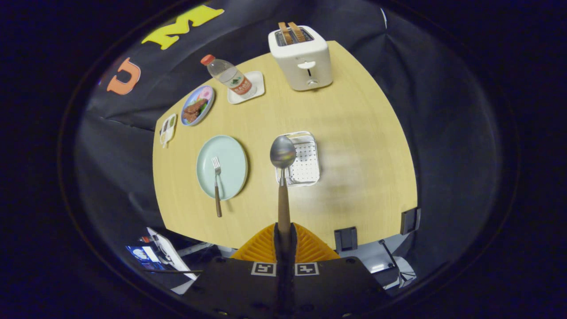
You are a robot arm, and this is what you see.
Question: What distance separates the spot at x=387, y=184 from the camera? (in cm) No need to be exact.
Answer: The z-distance from the camera to the spot at x=387, y=184 is 27 cm.

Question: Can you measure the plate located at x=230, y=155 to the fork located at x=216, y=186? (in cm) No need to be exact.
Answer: As the crow flies, the plate located at x=230, y=155 to the fork located at x=216, y=186 is 11 cm.

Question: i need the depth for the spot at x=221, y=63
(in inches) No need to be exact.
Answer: The spot at x=221, y=63 has a depth from the camera of 9 in.

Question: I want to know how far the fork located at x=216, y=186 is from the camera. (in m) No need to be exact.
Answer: The fork located at x=216, y=186 has a depth from the camera of 0.36 m.

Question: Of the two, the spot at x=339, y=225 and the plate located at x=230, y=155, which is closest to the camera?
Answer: Measured from the camera, the closer of the spot at x=339, y=225 and the plate located at x=230, y=155 is the spot at x=339, y=225.

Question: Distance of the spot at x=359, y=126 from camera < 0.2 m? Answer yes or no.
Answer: No.

